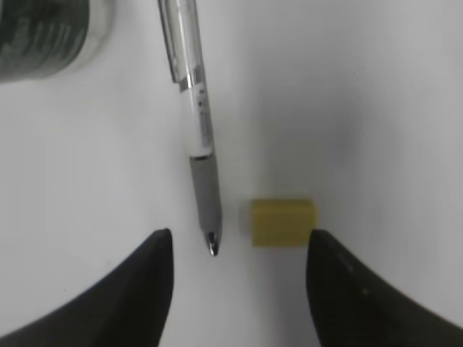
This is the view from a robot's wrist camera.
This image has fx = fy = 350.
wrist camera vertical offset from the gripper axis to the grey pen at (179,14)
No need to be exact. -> 8 cm up
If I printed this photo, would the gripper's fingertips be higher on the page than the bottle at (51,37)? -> no
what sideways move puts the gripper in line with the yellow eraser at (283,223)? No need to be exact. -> 2 cm to the right
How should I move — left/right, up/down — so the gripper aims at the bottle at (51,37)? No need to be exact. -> 6 cm to the left, 7 cm up
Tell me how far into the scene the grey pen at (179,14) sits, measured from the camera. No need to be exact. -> 15 cm
